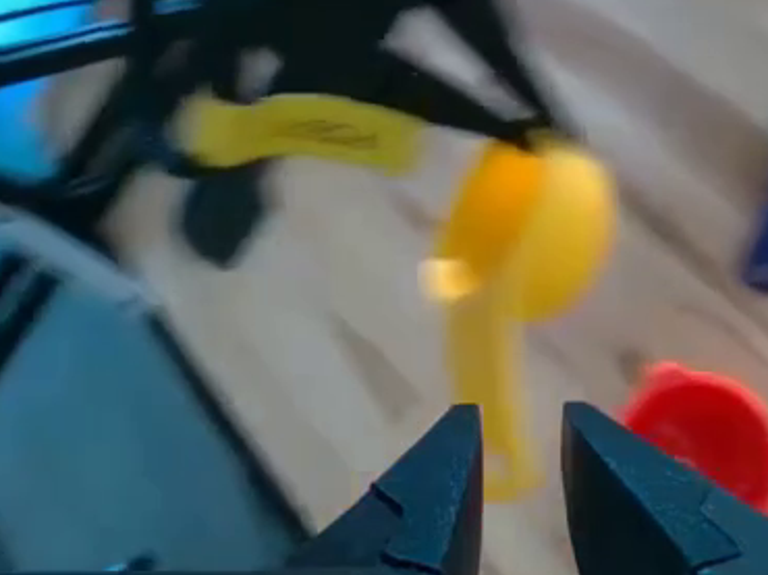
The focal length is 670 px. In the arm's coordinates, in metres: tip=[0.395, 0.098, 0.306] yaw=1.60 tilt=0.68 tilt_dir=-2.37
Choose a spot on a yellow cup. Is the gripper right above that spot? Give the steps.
Yellow cup: at (522, 243)
Where the gripper would land: (735, 410)
Gap right in the image: about -0.041 m
Gap up in the image: about 0.054 m
Image right, in the arm's axes = (cos(yaw), sin(yaw)) = (cos(1.60), sin(1.60)) = (-0.029, 1.000)
Image up, in the arm's axes = (-sin(yaw), cos(yaw)) = (-1.000, -0.029)
Move = gap right * image right + gap up * image up = -0.041 * (-0.029, 1.000) + 0.054 * (-1.000, -0.029) = (-0.053, -0.043) m
Target = tip + move = (0.395, 0.098) + (-0.053, -0.043) = (0.342, 0.055) m
Distance to move = sqrt((-0.053)^2 + (-0.043)^2) = 0.068 m
Lined up (within 0.02 m)? 0.068 >= 0.02, so no
